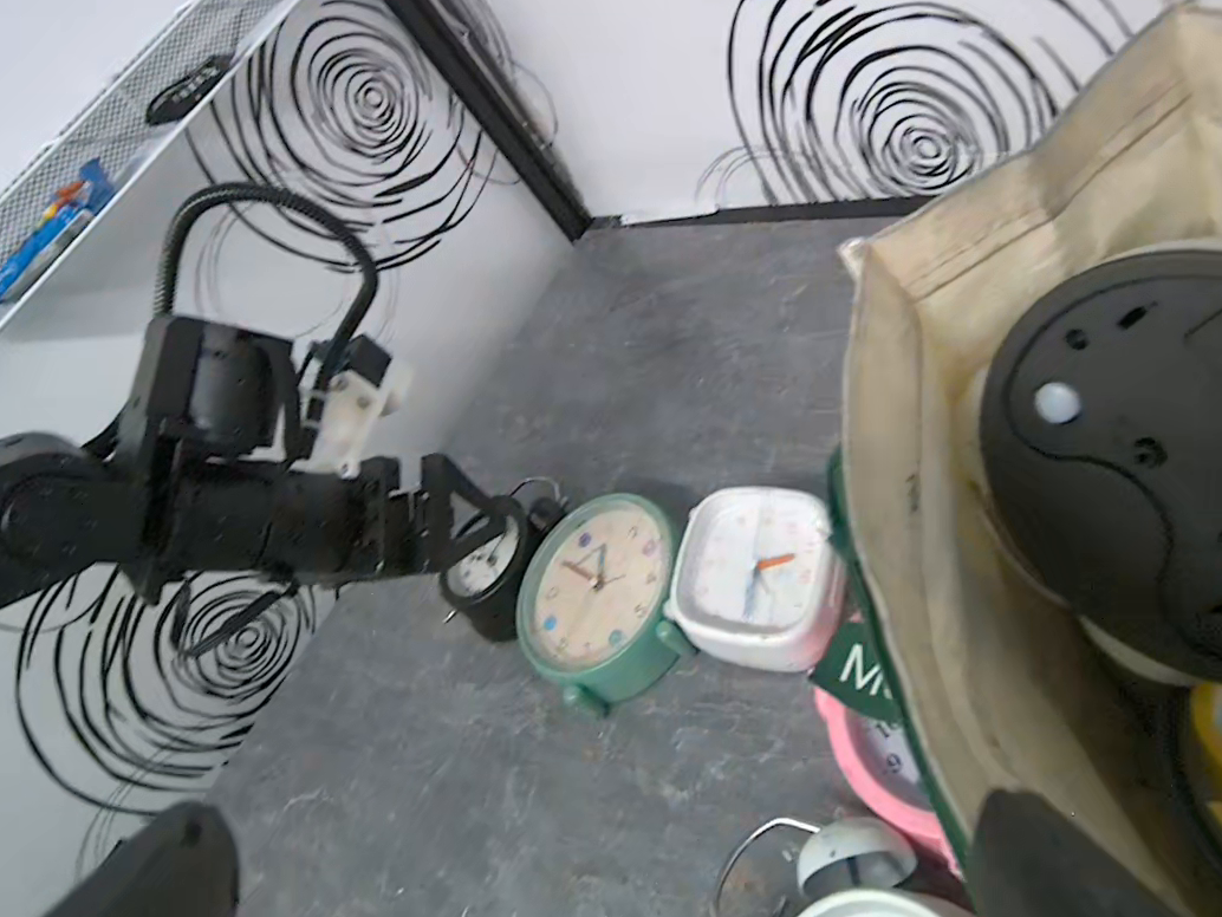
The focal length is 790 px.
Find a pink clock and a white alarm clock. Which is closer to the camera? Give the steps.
Pink clock: pixel (875, 753), depth ≈ 36.4 cm
White alarm clock: pixel (756, 596), depth ≈ 44.3 cm
Comparison: 36.4 < 44.3
Closer: pink clock
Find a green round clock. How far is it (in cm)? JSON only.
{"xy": [598, 635], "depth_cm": 49.7}
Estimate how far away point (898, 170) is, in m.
0.645
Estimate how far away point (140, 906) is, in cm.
7.8
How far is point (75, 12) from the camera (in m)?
0.629
